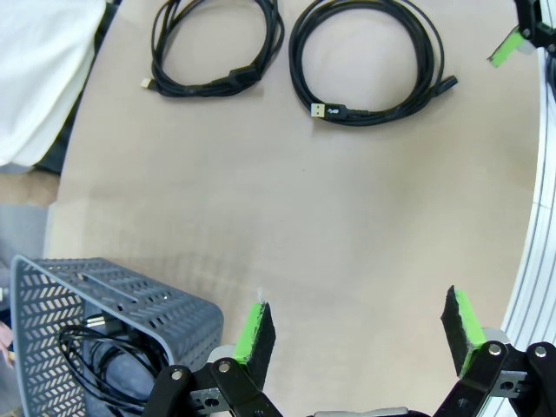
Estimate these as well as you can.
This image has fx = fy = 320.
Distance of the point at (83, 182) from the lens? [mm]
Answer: 376
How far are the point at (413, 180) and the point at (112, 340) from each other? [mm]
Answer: 368
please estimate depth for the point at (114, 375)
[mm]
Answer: 354
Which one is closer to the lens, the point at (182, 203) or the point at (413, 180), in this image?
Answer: point at (413, 180)
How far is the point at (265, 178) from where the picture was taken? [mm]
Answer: 323
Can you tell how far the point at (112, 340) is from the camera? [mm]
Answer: 303
